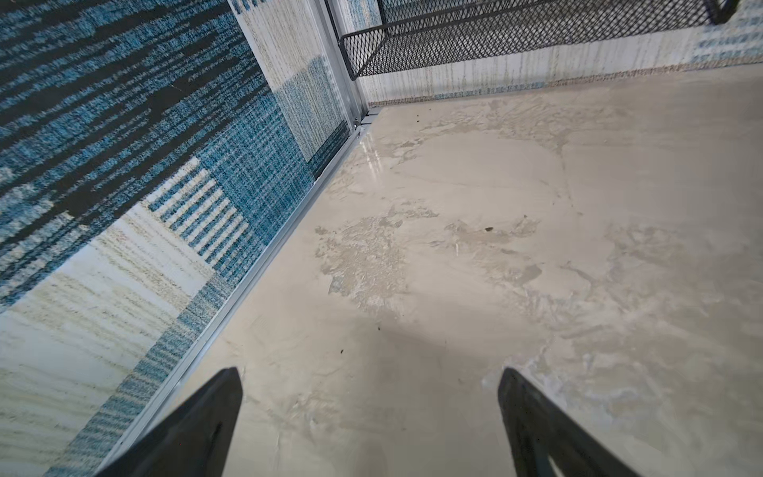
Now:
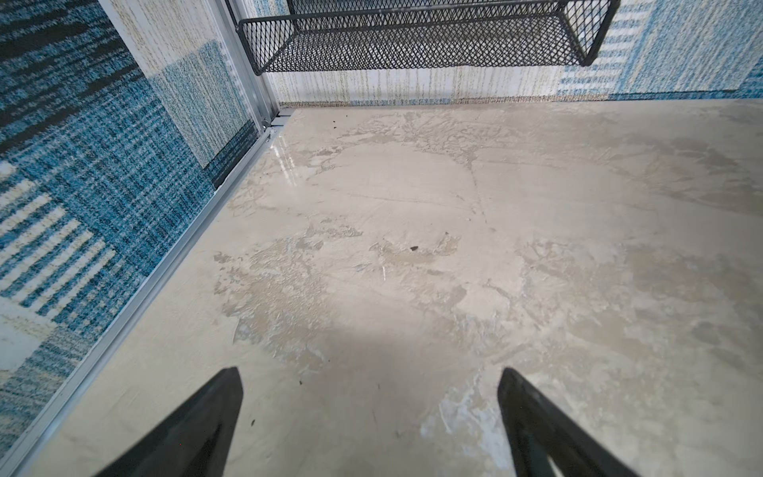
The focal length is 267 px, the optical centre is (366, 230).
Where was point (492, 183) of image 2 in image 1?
[585, 167]
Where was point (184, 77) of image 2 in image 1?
[297, 88]
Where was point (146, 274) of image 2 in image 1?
[266, 244]
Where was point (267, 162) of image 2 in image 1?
[357, 155]
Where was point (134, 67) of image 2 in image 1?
[265, 85]
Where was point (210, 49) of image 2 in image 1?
[316, 63]
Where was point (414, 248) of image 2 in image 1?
[489, 229]
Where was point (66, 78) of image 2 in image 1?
[227, 97]
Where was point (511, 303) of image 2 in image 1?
[592, 285]
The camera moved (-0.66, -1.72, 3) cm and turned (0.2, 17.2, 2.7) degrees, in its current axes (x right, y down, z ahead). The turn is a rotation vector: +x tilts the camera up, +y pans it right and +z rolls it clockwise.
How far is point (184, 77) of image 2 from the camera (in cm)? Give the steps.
Same point in image 1: (297, 88)
Lens distortion: small, but non-square pixels can throw off triangulation
Depth ≈ 32.7 cm
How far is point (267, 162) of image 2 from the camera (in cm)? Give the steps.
Same point in image 1: (357, 155)
Lens distortion: small
Without the rotation = (357, 155) rotated by (-0.2, -17.2, -2.7) degrees = (270, 154)
Parallax in y = 154 - 162 = -8 px, too small to triangulate
Depth ≈ 33.2 cm
